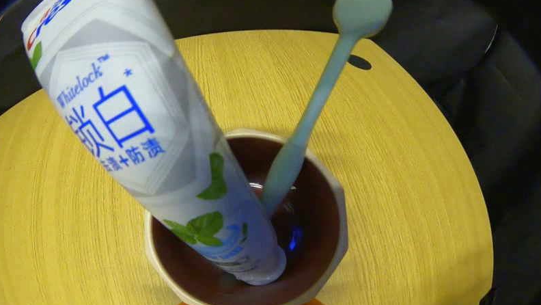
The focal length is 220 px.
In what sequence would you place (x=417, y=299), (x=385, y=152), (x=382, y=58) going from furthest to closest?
(x=382, y=58) → (x=385, y=152) → (x=417, y=299)

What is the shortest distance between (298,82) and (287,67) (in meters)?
0.035

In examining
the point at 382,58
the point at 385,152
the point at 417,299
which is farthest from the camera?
the point at 382,58

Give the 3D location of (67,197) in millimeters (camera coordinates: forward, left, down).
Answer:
(209, 293, 56)

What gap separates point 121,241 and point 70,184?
14.7 centimetres

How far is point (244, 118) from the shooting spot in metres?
0.279

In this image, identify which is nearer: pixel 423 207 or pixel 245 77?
pixel 423 207

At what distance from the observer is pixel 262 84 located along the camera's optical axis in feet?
1.006

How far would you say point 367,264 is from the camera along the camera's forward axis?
181mm

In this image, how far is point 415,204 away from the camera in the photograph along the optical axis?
22.4 cm

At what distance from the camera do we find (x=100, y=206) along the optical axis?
210 millimetres

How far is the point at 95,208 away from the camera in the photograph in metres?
0.208

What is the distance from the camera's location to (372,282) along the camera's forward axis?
0.565 feet

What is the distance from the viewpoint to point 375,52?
0.360 m

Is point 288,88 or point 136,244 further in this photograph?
point 288,88

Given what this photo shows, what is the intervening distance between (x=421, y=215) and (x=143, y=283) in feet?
1.095

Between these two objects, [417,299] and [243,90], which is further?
[243,90]

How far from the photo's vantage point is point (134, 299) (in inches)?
5.61

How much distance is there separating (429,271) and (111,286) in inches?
15.15

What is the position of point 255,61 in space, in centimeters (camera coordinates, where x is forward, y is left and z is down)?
(31.8, 2.0, -16.5)

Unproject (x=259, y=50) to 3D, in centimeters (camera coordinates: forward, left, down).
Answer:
(32.5, 1.3, -19.2)

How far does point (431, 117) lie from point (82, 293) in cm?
62.2

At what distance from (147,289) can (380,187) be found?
29.1cm
